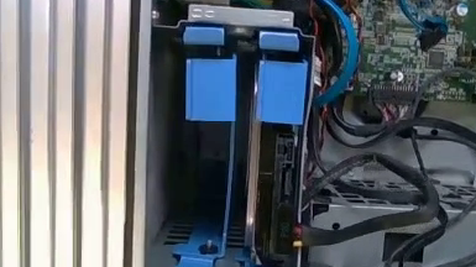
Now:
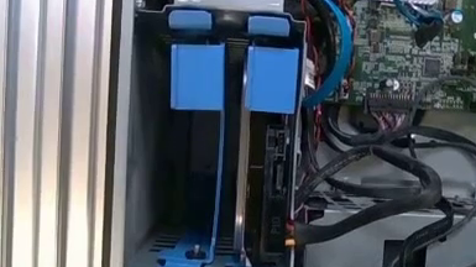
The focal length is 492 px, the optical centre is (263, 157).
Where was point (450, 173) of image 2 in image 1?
[450, 161]
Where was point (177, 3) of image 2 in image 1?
[191, 18]
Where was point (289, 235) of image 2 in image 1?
[297, 237]
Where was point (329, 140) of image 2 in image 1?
[334, 133]
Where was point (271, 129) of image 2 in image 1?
[280, 137]
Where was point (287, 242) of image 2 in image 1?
[295, 244]
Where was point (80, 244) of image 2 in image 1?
[95, 228]
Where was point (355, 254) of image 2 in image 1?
[357, 245]
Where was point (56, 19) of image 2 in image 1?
[66, 10]
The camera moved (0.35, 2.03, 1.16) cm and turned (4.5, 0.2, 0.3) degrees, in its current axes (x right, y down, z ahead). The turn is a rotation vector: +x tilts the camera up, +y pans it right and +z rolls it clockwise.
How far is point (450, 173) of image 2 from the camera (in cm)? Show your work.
In image 1: (450, 161)
Lens distortion: small
Without the rotation = (450, 161) rotated by (-4.5, -0.2, -0.3) degrees = (449, 199)
Parallax in y = 199 - 173 = 26 px
Pixels from centre = 199 - 157 = 42 px
Depth = (focal length * move down - pixels from centre * move ahead) / parallax = (492 * 2.03 - 42 * 1.16) / 26 = (998.76 - 48.72) / 26 = 950.04 / 26 = 36.5 cm
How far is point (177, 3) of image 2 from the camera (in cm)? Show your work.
In image 1: (191, 18)
Lens distortion: small
Without the rotation = (191, 18) rotated by (-4.5, -0.2, -0.3) degrees = (190, 59)
Parallax in y = 59 - 3 = 56 px
Pixels from centre = 59 - 157 = -98 px
Depth = (focal length * move down - pixels from centre * move ahead) / parallax = (492 * 2.03 - (-98) * 1.16) / 56 = (998.76 - (-113.68)) / 56 = 1112.44 / 56 = 19.9 cm
